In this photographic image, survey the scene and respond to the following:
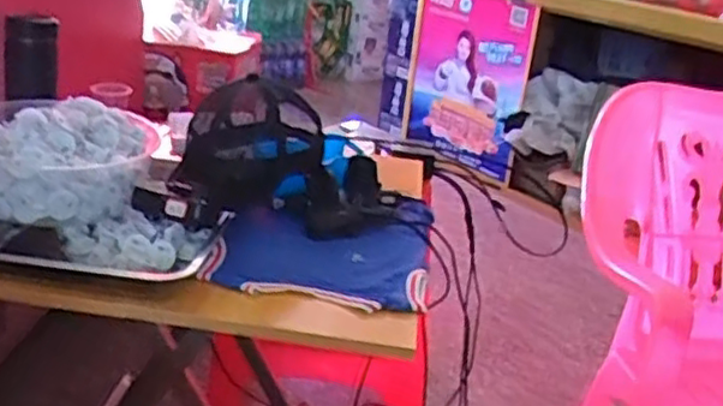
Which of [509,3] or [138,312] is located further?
[509,3]

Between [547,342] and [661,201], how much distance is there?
0.62 meters

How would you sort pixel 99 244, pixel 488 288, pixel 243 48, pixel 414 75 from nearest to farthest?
pixel 99 244 → pixel 243 48 → pixel 488 288 → pixel 414 75

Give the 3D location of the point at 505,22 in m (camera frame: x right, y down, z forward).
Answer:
(0.452, -0.570, 2.482)

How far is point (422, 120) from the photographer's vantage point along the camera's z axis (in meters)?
2.97

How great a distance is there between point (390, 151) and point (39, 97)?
0.58m

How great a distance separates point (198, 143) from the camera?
1038 millimetres

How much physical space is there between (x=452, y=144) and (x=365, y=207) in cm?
168.5

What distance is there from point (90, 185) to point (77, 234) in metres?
0.08

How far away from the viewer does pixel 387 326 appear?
2.928ft

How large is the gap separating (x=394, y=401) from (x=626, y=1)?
138.7 cm

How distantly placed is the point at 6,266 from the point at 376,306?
0.41 meters

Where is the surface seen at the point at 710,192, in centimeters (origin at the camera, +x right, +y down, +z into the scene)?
(57.2, -1.7, 130.6)

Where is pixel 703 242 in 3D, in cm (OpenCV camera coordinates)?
(56.6, 6.5, 132.2)

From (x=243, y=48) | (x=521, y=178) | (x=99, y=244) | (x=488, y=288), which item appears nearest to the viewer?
(x=99, y=244)

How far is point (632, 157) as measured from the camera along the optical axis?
127.0 cm

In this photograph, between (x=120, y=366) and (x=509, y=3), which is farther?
(x=509, y=3)

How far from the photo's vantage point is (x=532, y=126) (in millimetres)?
2425

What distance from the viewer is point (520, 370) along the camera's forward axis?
1724mm

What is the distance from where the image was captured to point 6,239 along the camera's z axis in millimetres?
989

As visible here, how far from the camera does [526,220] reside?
2476 millimetres

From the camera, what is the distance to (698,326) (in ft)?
4.30

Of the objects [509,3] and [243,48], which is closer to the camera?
[243,48]
